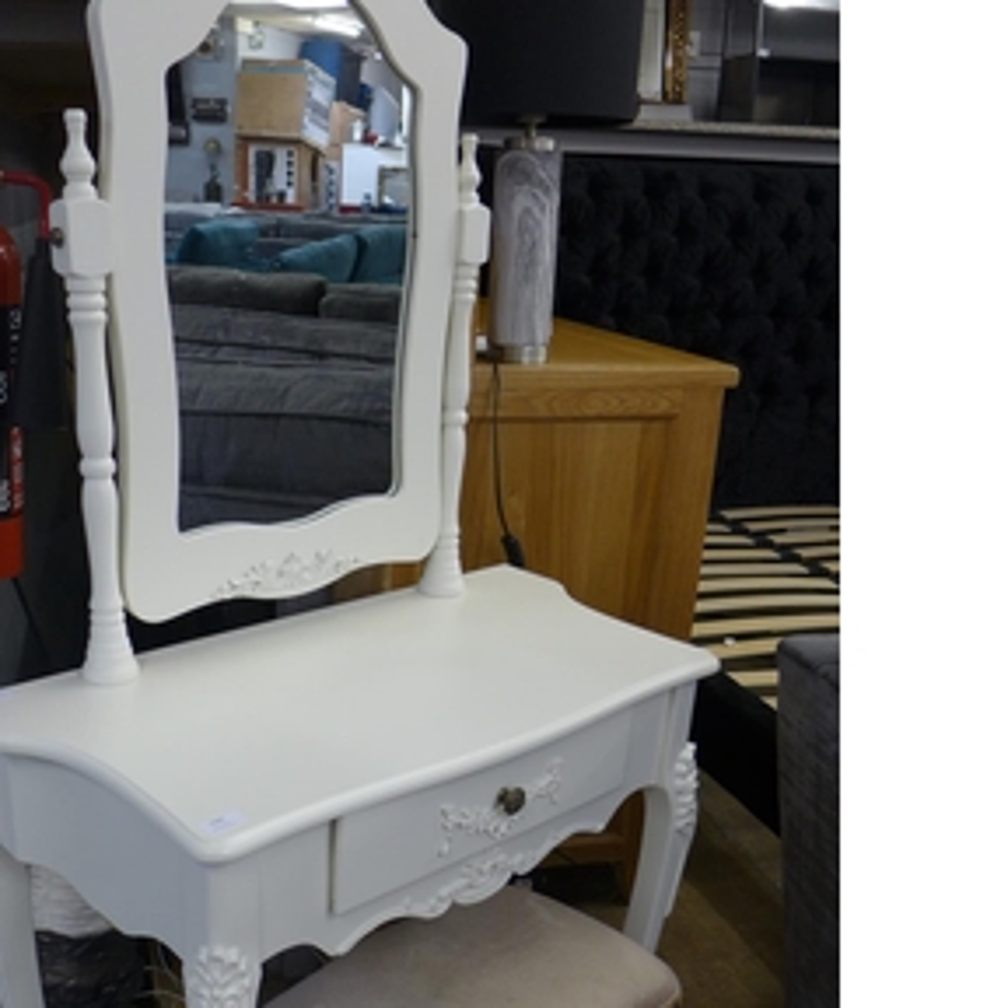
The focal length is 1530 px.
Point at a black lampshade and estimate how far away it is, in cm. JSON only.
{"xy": [547, 36], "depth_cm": 190.9}
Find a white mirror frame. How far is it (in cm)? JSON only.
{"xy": [124, 225], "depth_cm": 136.1}
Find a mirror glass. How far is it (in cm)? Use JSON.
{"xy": [285, 253], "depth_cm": 152.3}
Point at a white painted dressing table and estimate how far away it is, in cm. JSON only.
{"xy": [320, 694], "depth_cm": 150.7}
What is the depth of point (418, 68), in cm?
152.7
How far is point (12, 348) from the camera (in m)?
1.578
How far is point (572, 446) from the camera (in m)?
2.063
